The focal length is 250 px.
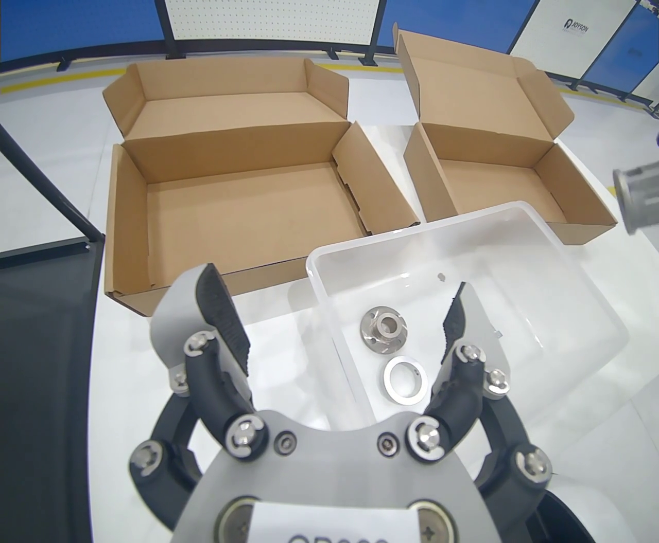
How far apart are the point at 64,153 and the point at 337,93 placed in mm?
1414

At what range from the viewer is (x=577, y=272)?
0.859 feet

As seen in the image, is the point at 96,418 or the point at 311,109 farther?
the point at 311,109

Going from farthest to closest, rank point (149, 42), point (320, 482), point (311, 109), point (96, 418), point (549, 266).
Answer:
point (149, 42)
point (311, 109)
point (549, 266)
point (96, 418)
point (320, 482)

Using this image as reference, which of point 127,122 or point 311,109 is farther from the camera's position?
point 311,109

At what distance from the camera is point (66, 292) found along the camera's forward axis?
0.462 meters

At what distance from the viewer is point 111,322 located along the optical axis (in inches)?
10.47

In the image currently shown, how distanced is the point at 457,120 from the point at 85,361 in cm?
77.6

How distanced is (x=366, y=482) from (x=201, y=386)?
53 millimetres

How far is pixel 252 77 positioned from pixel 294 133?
20.1cm

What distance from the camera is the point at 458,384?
2.92 inches

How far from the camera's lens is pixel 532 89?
0.483 m

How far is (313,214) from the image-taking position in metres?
0.372

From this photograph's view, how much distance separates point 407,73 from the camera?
1.408 ft

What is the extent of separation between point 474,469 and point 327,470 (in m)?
0.280

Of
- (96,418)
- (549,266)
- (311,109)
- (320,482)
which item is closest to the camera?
(320,482)

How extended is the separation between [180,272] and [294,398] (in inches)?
8.05

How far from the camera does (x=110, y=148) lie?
108.1 cm

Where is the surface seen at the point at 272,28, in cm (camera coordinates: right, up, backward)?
(-32.9, 153.2, -144.0)

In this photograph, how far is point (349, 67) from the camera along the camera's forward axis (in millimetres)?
1596

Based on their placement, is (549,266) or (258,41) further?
(258,41)

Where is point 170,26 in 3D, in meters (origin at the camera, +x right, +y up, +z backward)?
(-0.906, 1.450, -1.304)

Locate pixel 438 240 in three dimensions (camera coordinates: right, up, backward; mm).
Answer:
(139, 41, -300)
